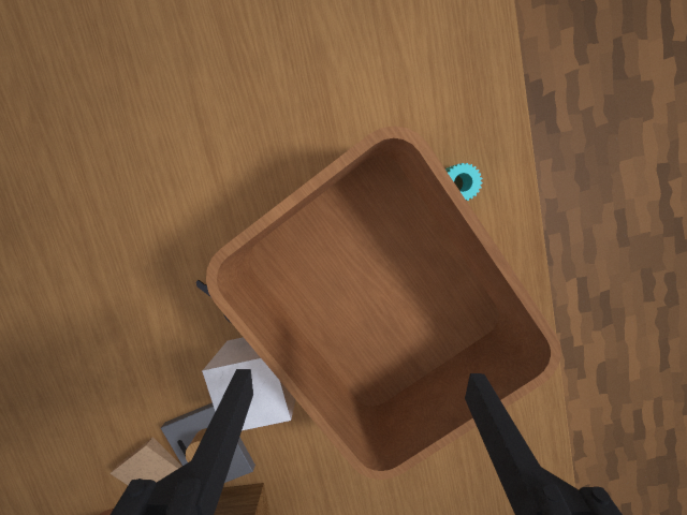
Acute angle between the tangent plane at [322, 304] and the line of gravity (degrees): 90°
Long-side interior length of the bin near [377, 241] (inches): 7.2 inches
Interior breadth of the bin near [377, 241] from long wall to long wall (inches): 5.9 inches
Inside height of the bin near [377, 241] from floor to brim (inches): 2.9 inches
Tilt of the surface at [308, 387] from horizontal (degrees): 90°
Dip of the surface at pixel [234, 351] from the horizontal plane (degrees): 90°
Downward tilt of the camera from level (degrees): 80°
